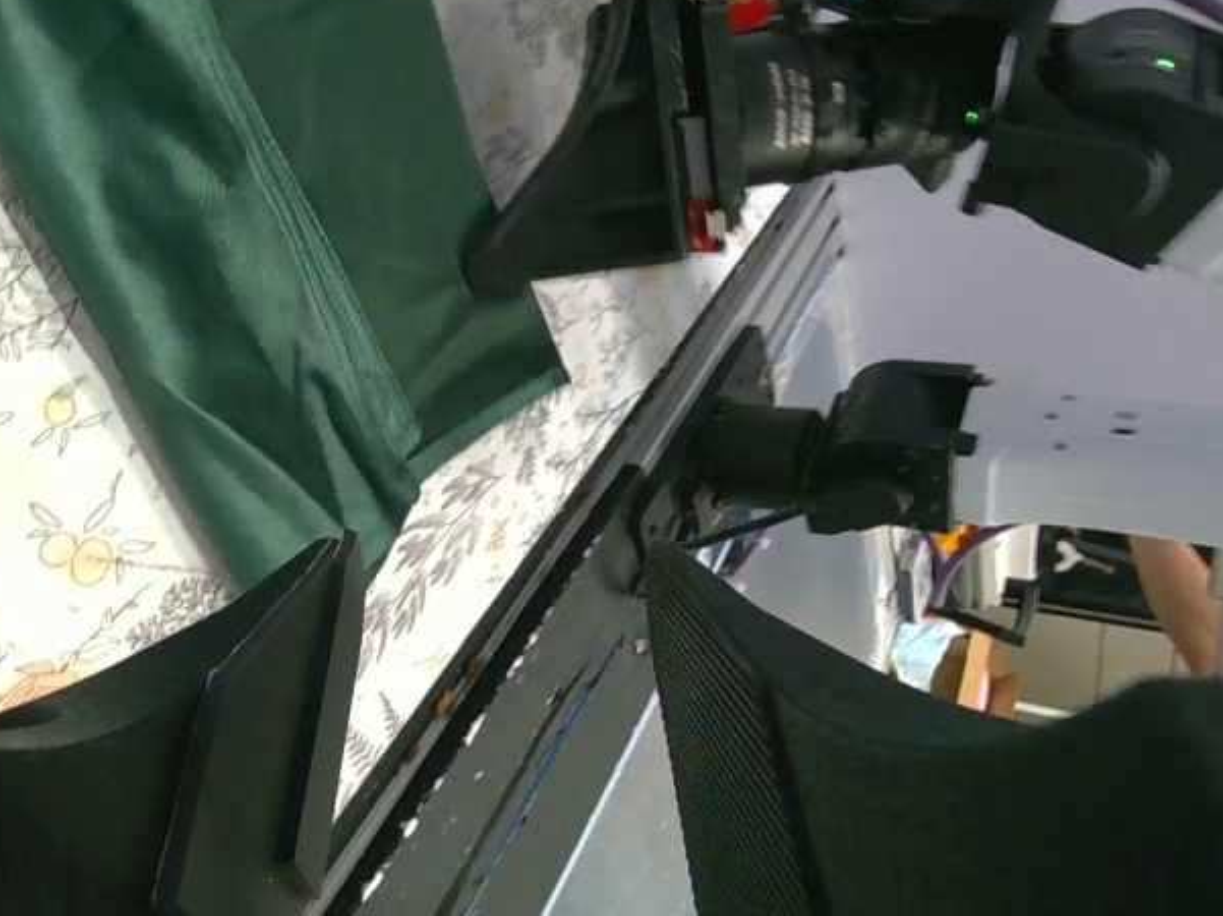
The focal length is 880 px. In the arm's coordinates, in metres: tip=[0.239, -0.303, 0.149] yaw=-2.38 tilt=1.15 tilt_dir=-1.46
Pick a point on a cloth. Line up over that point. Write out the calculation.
Cloth: at (204, 80)
Going straight down, the gripper lands at: (80, 487)
Gap right in the picture ~ 0.025 m
Gap up in the picture ~ 0.109 m
Picture right, in the arm's axes = (cos(yaw), sin(yaw)) = (cos(-2.38), sin(-2.38)) = (-0.724, -0.690)
Picture up, in the arm's axes = (-sin(yaw), cos(yaw)) = (0.690, -0.724)
Move = gap right * picture right + gap up * picture up = 0.025 * (-0.724, -0.690) + 0.109 * (0.690, -0.724) = (0.057, -0.096) m
Target = tip + move = (0.239, -0.303) + (0.057, -0.096) = (0.296, -0.399) m
Length of the move = sqrt(0.057**2 + (-0.096)**2) = 0.112 m
Already lined up (within 0.02 m)? 0.112 >= 0.02, so no
